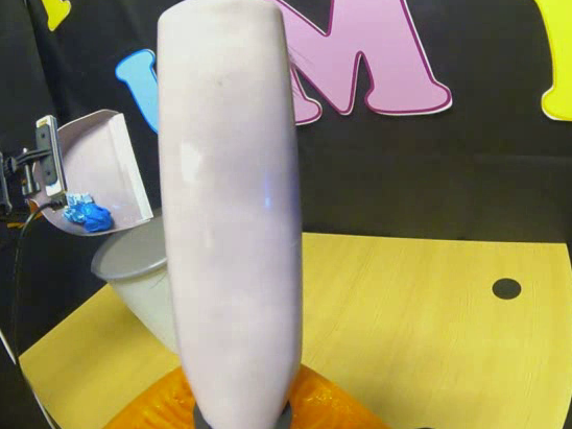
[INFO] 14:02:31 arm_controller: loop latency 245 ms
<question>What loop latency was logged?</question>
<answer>The logged loop latency was 245 ms.</answer>
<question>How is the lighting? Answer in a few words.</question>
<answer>Bright and clear</answer>
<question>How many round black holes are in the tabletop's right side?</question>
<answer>There is one round black hole.</answer>
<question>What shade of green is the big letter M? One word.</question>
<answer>Pink</answer>
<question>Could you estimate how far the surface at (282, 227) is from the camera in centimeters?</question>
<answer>8.9 centimeters</answer>
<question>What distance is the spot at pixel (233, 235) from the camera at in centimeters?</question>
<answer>8.4 centimeters</answer>
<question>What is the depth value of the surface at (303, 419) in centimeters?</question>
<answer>8.5 centimeters</answer>
